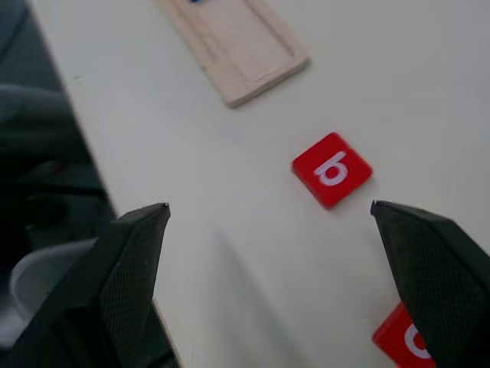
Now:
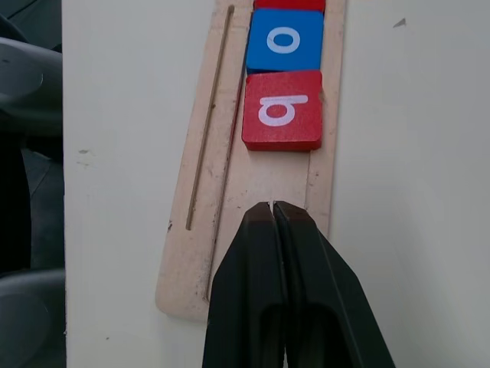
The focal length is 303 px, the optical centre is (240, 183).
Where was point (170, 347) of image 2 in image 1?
[174, 141]
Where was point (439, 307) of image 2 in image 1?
[312, 65]
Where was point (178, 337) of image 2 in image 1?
[176, 134]
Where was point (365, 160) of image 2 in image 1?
[248, 15]
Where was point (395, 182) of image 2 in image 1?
[268, 19]
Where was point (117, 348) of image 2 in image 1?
[143, 157]
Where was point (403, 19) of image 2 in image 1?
out of view
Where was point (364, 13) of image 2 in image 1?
out of view
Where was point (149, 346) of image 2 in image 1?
[162, 146]
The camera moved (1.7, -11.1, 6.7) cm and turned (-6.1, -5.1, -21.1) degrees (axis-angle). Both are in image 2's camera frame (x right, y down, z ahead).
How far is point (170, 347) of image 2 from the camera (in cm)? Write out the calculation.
Same point in image 1: (174, 141)
Lens distortion: small
Without the rotation = (174, 141) rotated by (6.1, 5.1, 21.1) degrees = (226, 92)
Shift in y = 92 − 347 = -255 px
Pixels from centre = 92 − 183 = -91 px
Depth = (focal length × move down − pixels from centre × move ahead) / shift = (303 × (-11.1) − (-91) × 6.7) / (-255) = (-3363.3 − (-609.7)) / (-255) = -2753.6 / (-255) = 10.8 cm
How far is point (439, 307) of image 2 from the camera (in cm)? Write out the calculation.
Same point in image 1: (312, 65)
Lens distortion: small
Without the rotation = (312, 65) rotated by (6.1, 5.1, 21.1) degrees = (392, 65)
Shift in y = 65 − 307 = -242 px
Pixels from centre = 65 − 183 = -118 px
Depth = (focal length × move down − pixels from centre × move ahead) / shift = (303 × (-11.1) − (-118) × 6.7) / (-242) = (-3363.3 − (-790.6)) / (-242) = -2572.7 / (-242) = 10.6 cm
